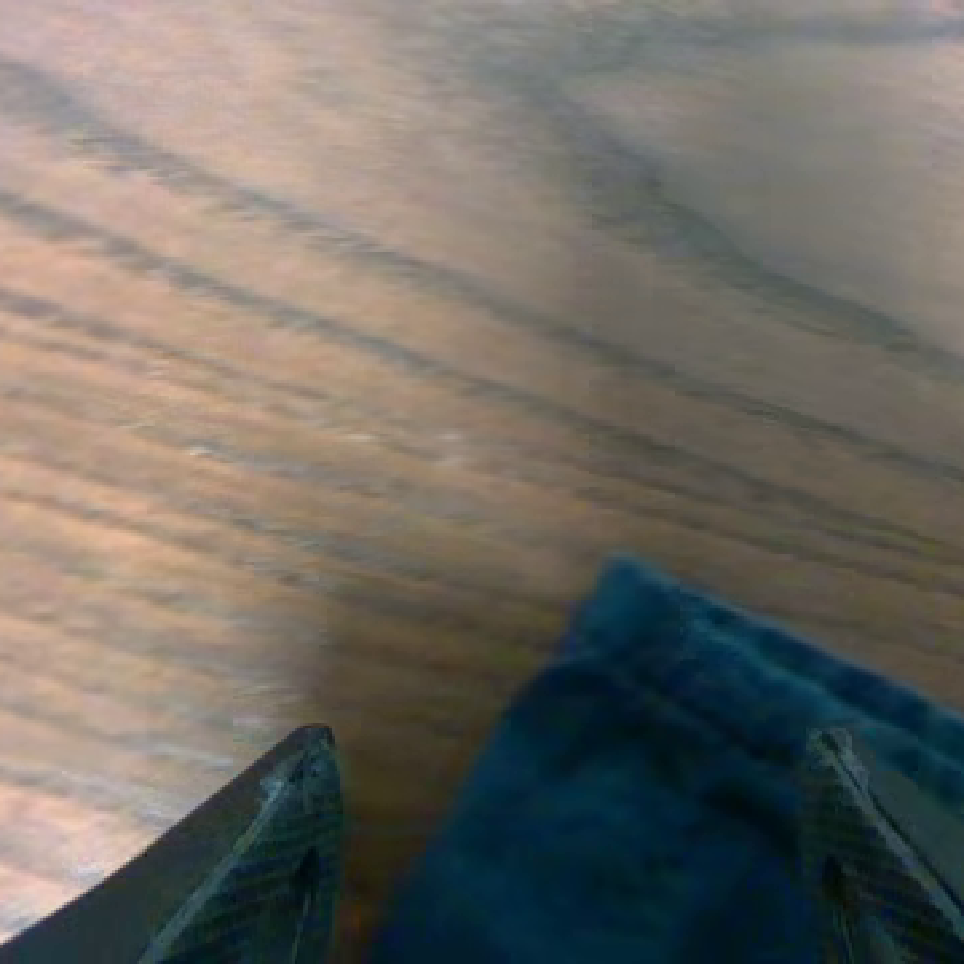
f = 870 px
| Own-frame vertical gripper shift toward the blue fabric at pixel <609, 858> | Down |
| lateral gap from the gripper to the blue fabric at pixel <609, 858> | Right 5 millimetres |
